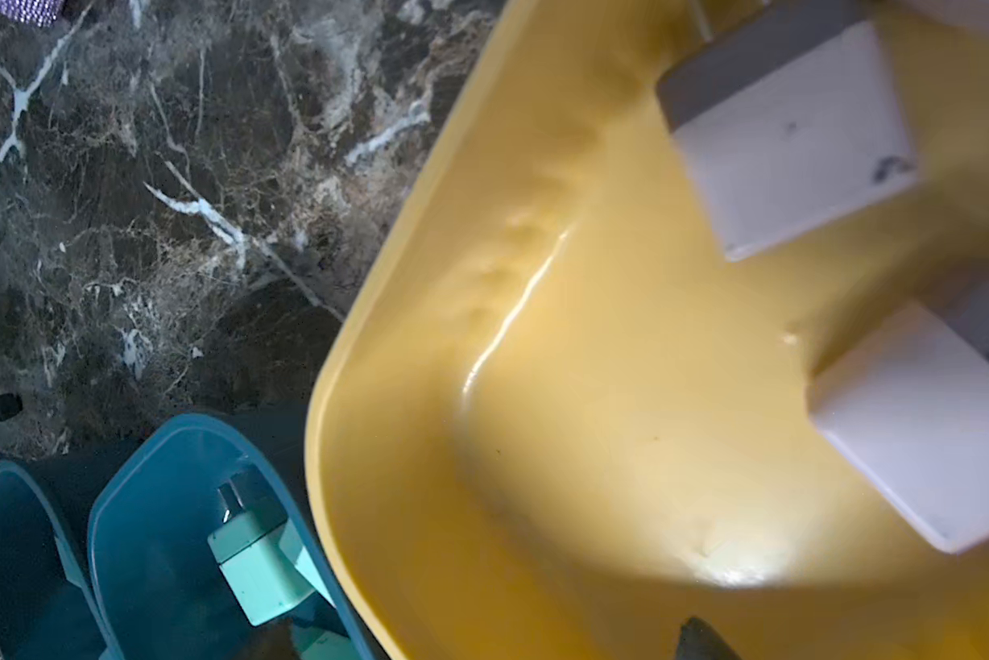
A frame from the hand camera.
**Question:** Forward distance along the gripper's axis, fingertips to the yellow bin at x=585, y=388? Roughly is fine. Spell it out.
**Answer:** ninety-two millimetres

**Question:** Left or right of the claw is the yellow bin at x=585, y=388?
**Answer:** right

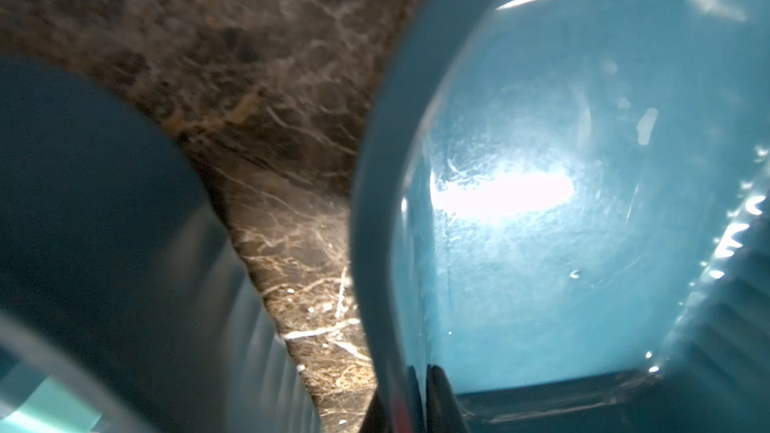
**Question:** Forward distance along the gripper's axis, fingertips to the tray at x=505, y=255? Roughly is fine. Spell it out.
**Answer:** thirty-eight millimetres

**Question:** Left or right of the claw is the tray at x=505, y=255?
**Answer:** right

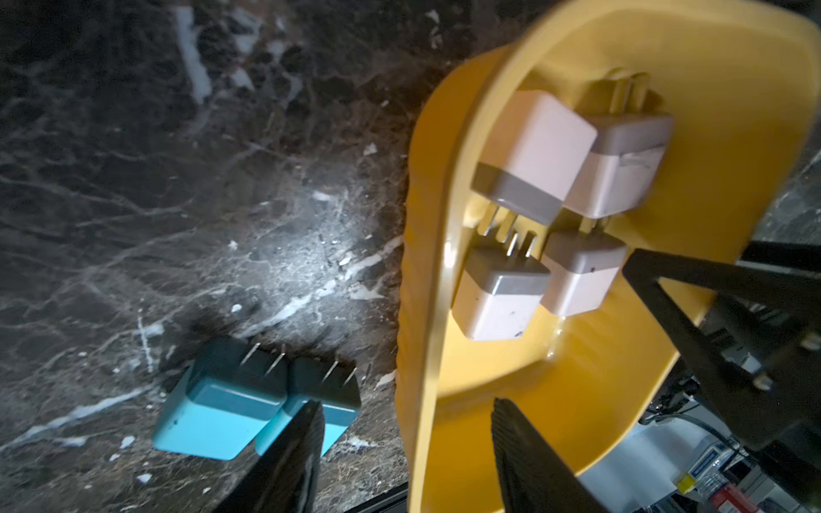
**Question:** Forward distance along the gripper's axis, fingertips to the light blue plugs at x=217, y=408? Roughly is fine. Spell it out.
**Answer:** twenty millimetres

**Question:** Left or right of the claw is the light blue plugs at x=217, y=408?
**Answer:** left

